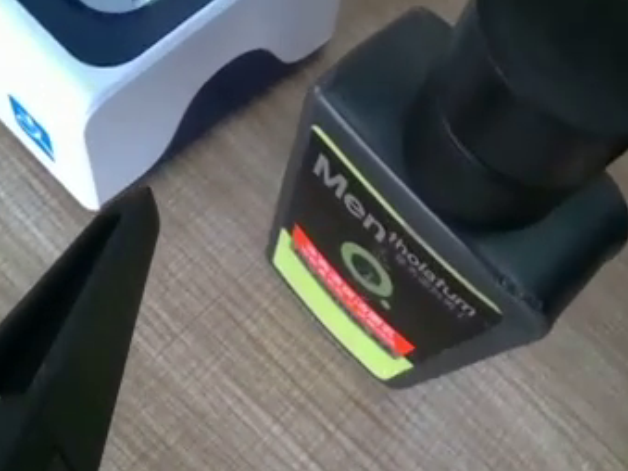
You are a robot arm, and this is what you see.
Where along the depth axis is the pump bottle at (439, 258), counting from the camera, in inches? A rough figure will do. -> 5 in
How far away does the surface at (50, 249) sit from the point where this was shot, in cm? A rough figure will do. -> 19 cm
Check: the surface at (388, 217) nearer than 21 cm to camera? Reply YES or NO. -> YES
